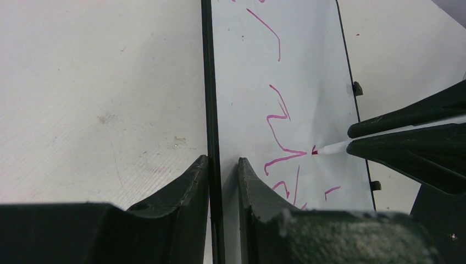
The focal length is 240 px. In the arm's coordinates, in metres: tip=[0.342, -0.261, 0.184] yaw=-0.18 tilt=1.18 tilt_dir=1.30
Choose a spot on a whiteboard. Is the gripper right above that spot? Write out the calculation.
Whiteboard: pixel (287, 112)
Going straight down, the gripper lands at: (223, 162)
Offset right in the image ≈ 0.059 m
Offset up in the image ≈ 0.049 m
Image right, in the arm's axes = (cos(yaw), sin(yaw)) = (cos(-0.18), sin(-0.18)) = (0.984, -0.179)
Image up, in the arm's axes = (-sin(yaw), cos(yaw)) = (0.179, 0.984)
Move = offset right × image right + offset up × image up = 0.059 × (0.984, -0.179) + 0.049 × (0.179, 0.984) = (0.067, 0.038) m
Target = tip + move = (0.342, -0.261) + (0.067, 0.038) = (0.409, -0.223) m
Length of the move = √(0.067² + 0.038²) = 0.077 m
Lined up (within 0.02 m)? 0.077 ≥ 0.02, so no
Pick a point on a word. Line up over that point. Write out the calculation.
Word: pixel (274, 32)
Going straight down, the gripper lands at: (223, 162)
Offset right in the image ≈ 0.048 m
Offset up in the image ≈ 0.123 m
Image right, in the arm's axes = (cos(yaw), sin(yaw)) = (cos(-0.18), sin(-0.18)) = (0.984, -0.179)
Image up, in the arm's axes = (-sin(yaw), cos(yaw)) = (0.179, 0.984)
Move = offset right × image right + offset up × image up = 0.048 × (0.984, -0.179) + 0.123 × (0.179, 0.984) = (0.069, 0.112) m
Target = tip + move = (0.342, -0.261) + (0.069, 0.112) = (0.411, -0.149) m
Length of the move = √(0.069² + 0.112²) = 0.132 m
Lined up before moving (within 0.02 m)? 0.132 ≥ 0.02, so no
